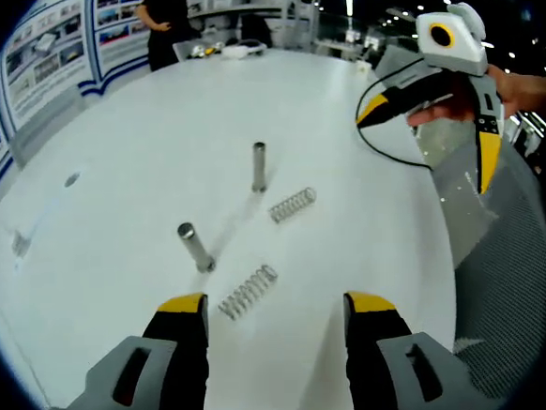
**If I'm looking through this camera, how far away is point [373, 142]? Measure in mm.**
315 mm

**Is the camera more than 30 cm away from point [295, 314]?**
Nope

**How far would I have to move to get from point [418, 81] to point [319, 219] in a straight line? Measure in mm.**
193 mm

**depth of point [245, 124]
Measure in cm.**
32.2 cm

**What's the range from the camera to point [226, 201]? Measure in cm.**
20.9 cm

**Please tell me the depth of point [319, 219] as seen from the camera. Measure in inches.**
7.9 in

